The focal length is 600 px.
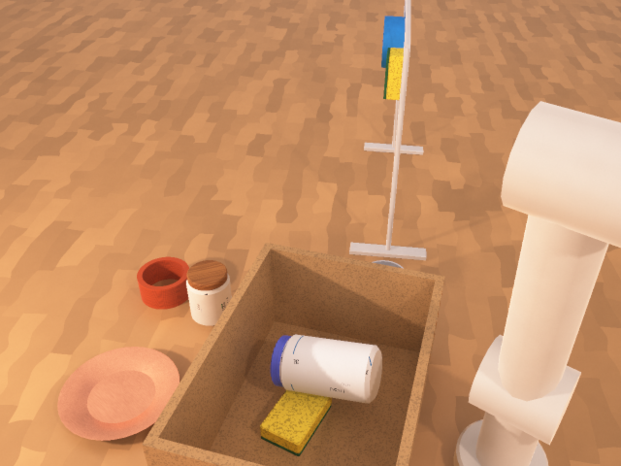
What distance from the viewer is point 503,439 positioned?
0.756 m

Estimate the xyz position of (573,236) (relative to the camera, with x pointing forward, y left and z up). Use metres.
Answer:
(0.504, -0.227, -0.003)

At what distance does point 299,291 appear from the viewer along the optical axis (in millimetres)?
1029

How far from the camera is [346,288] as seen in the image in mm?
992

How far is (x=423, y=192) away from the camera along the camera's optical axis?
144.5 centimetres

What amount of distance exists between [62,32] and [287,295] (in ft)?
5.994

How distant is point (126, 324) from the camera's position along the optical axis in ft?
3.579

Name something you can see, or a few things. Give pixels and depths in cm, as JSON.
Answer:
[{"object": "jar", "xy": [208, 291], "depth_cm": 103.6}, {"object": "plate", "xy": [117, 393], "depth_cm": 96.3}, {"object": "sponge", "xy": [294, 420], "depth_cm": 88.3}]

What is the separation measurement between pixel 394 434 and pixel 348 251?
0.450 m

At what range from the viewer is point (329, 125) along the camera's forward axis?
5.688 ft

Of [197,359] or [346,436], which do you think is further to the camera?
[346,436]

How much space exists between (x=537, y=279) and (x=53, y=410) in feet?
2.481

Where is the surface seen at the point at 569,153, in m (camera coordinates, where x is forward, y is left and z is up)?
(0.464, -0.205, 0.063)

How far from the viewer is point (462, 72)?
6.813ft

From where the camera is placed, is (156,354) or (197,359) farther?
(156,354)

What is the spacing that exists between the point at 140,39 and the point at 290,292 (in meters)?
1.640

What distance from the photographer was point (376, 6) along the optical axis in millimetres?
2708

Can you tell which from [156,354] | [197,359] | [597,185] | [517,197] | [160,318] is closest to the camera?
[597,185]
